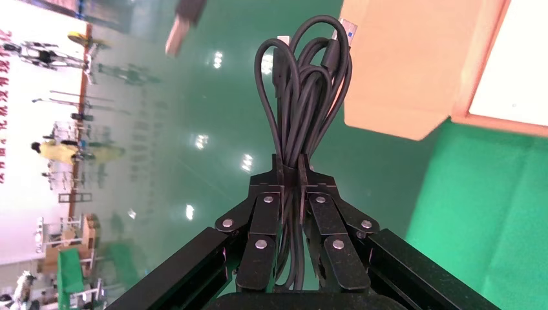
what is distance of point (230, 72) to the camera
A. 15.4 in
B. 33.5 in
B
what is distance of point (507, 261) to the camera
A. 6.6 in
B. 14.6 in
B
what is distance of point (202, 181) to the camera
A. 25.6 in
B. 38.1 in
B
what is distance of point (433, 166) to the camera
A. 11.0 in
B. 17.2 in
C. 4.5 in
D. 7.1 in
B
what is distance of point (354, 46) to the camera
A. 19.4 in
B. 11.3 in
A
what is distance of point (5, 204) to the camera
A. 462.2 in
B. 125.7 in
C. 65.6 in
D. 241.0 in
B
